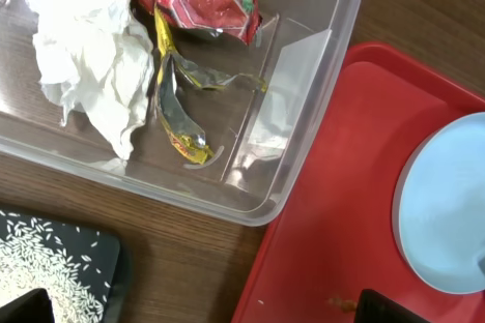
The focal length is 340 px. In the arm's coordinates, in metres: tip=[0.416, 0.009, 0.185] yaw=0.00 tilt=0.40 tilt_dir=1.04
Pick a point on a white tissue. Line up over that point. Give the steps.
White tissue: pixel (92, 41)
Where the gripper would land: (156, 201)
Error right in the picture ≈ -0.045 m
Error up in the picture ≈ 0.117 m
Picture right, in the arm's axes = (cos(yaw), sin(yaw)) = (cos(0.00), sin(0.00)) = (1.000, 0.000)
Picture up, in the arm's axes = (-sin(yaw), cos(yaw)) = (0.000, 1.000)
Move = error right × picture right + error up × picture up = -0.045 × (1.000, 0.000) + 0.117 × (0.000, 1.000) = (-0.045, 0.117) m
Target = tip + move = (0.416, 0.009) + (-0.045, 0.117) = (0.371, 0.126) m
Distance to move = √((-0.045)² + 0.117²) = 0.125 m
Lined up to begin with (within 0.02 m)? 0.125 ≥ 0.02, so no
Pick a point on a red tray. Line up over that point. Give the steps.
Red tray: pixel (329, 257)
Where the gripper would land: (156, 201)
Error right in the picture ≈ 0.166 m
Error up in the picture ≈ -0.059 m
Picture right, in the arm's axes = (cos(yaw), sin(yaw)) = (cos(0.00), sin(0.00)) = (1.000, 0.000)
Picture up, in the arm's axes = (-sin(yaw), cos(yaw)) = (0.000, 1.000)
Move = error right × picture right + error up × picture up = 0.166 × (1.000, 0.000) + (-0.059) × (0.000, 1.000) = (0.166, -0.059) m
Target = tip + move = (0.416, 0.009) + (0.166, -0.059) = (0.582, -0.050) m
Distance to move = √(0.166² + (-0.059)²) = 0.176 m
Lined up to begin with (within 0.02 m)? 0.176 ≥ 0.02, so no
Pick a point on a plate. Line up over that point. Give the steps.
Plate: pixel (465, 202)
Where the gripper would land: (156, 201)
Error right in the picture ≈ 0.321 m
Error up in the picture ≈ -0.007 m
Picture right, in the arm's axes = (cos(yaw), sin(yaw)) = (cos(0.00), sin(0.00)) = (1.000, 0.000)
Picture up, in the arm's axes = (-sin(yaw), cos(yaw)) = (0.000, 1.000)
Move = error right × picture right + error up × picture up = 0.321 × (1.000, 0.000) + (-0.007) × (0.000, 1.000) = (0.321, -0.007) m
Target = tip + move = (0.416, 0.009) + (0.321, -0.007) = (0.737, 0.002) m
Distance to move = √(0.321² + (-0.007)²) = 0.321 m
Lined up to begin with (within 0.02 m)? 0.321 ≥ 0.02, so no
